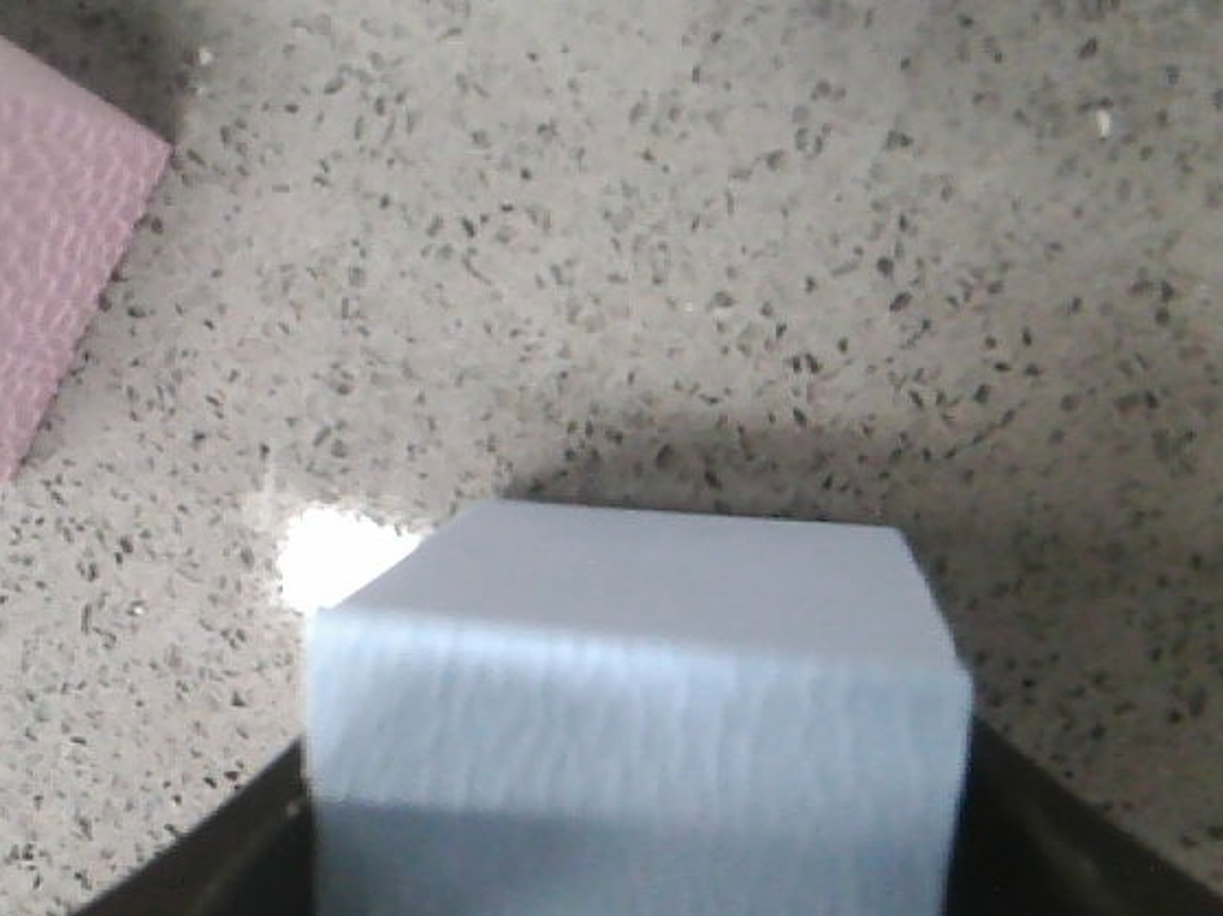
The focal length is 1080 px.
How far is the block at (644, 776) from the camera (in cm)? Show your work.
Physical span ≈ 5.8 cm
Edge pixels: (307, 776), (965, 776)
Span in the image = 965 − 307 = 658 px
Distance = focal length × physical span / span in the image = 1080 × 5.8 / 658 = 9.5 cm
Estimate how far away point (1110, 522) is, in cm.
14.8
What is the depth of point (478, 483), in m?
0.159
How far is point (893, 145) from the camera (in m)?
0.146
